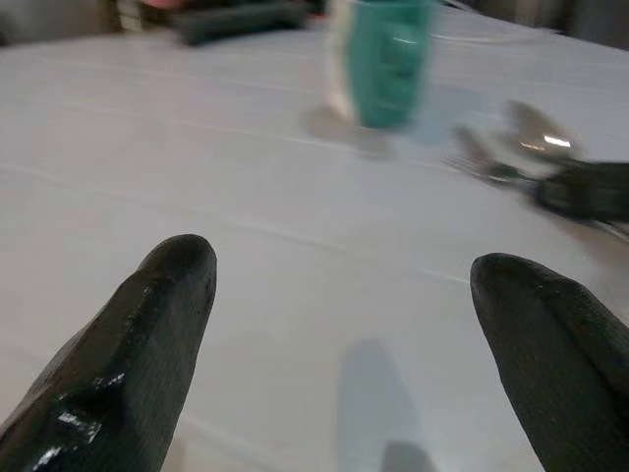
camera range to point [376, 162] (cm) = 28.6
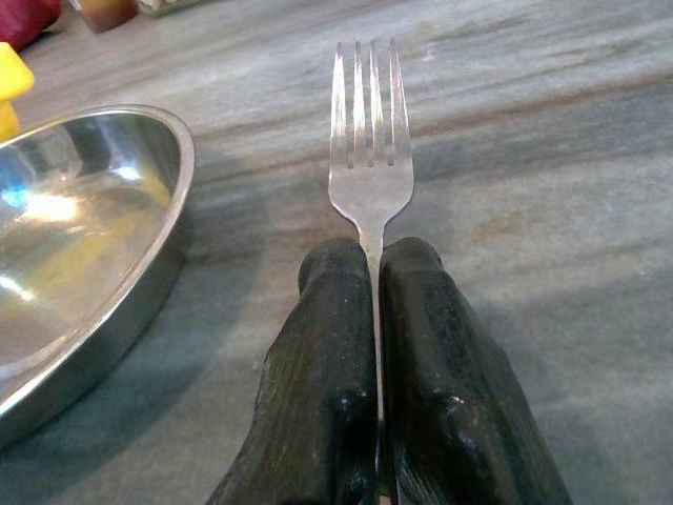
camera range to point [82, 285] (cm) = 15.1
